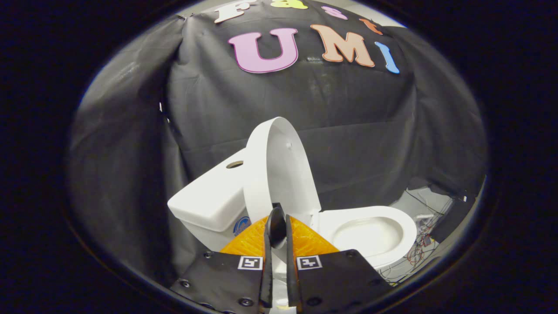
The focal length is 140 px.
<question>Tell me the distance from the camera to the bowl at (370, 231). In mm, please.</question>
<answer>The depth is 402 millimeters.</answer>
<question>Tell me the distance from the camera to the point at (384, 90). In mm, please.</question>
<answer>The depth is 566 millimeters.</answer>
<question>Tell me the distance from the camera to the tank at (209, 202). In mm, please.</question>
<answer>The depth is 164 millimeters.</answer>
